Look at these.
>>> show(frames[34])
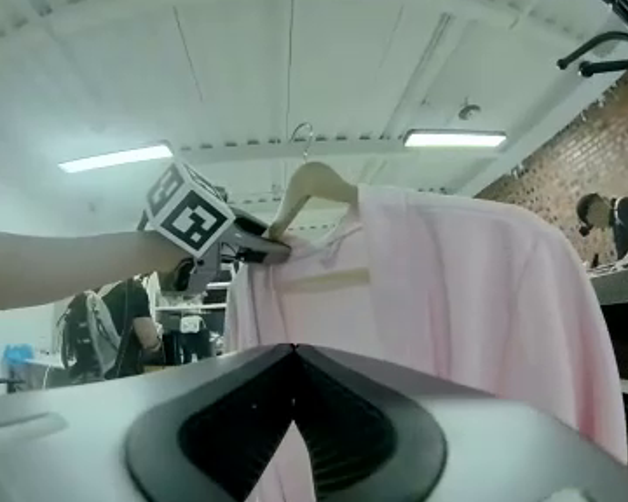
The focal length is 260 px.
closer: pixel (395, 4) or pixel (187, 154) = pixel (395, 4)
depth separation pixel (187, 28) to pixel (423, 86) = 0.78 meters
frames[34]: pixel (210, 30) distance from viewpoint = 1.29 meters
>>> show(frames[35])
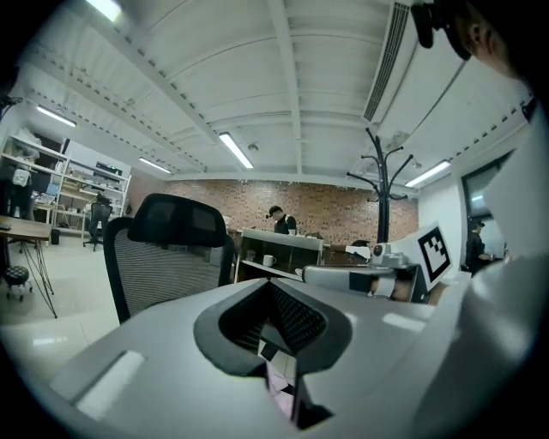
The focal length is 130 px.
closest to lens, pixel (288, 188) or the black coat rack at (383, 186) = the black coat rack at (383, 186)
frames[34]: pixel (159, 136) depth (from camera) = 2.23 meters
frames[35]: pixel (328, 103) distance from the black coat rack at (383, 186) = 1.64 meters
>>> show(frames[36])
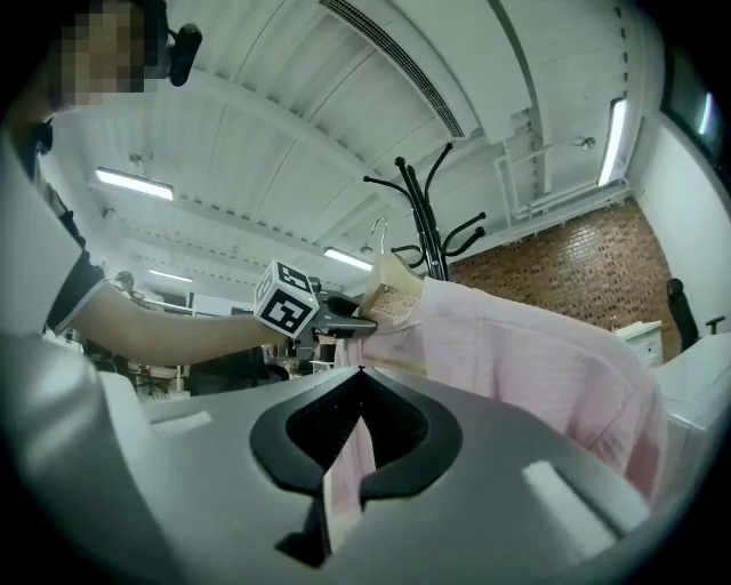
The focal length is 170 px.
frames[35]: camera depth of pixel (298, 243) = 0.93 meters
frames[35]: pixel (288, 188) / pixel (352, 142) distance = 1.78 meters
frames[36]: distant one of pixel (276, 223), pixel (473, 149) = pixel (276, 223)
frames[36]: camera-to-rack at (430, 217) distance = 0.43 meters
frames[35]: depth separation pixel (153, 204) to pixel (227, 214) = 3.23 meters
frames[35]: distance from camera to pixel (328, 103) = 1.36 meters
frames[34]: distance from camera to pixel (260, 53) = 1.55 meters
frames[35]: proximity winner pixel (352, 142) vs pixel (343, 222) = pixel (352, 142)
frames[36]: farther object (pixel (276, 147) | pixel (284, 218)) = pixel (284, 218)
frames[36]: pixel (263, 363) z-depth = 0.67 meters
